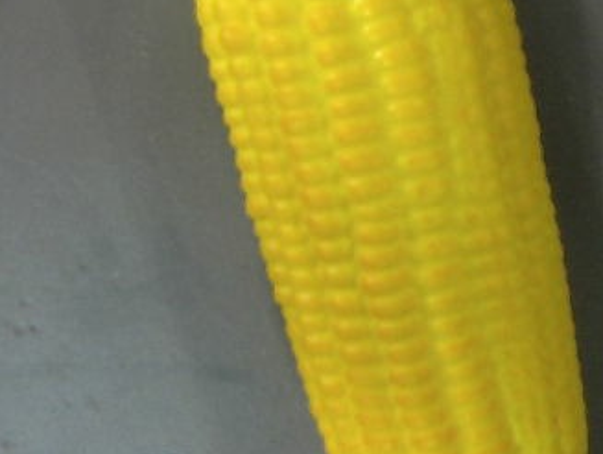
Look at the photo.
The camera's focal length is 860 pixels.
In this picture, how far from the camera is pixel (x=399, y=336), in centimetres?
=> about 13.2 centimetres
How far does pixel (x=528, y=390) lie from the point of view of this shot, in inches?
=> about 5.4 inches
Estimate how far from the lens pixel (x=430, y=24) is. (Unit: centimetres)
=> about 12.3 centimetres
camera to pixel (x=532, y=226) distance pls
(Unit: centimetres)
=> about 13.6 centimetres
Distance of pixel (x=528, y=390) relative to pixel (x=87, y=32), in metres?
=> about 0.106 metres
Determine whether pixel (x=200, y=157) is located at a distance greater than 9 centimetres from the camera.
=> yes
